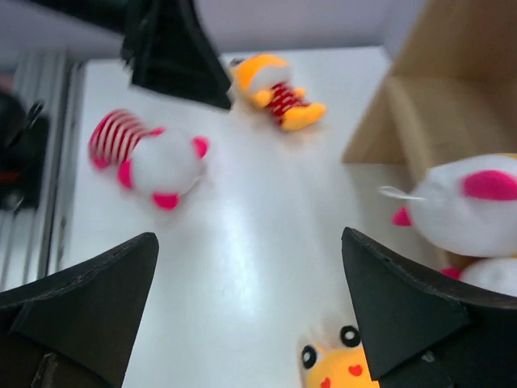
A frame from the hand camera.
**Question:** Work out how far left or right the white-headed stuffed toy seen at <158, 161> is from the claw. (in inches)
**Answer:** 5.9 inches to the left.

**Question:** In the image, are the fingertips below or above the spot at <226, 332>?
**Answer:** Above.

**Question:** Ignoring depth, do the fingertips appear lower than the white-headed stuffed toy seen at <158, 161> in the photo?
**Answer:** Yes.

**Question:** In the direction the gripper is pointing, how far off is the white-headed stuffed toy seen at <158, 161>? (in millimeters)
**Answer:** 279 millimeters.

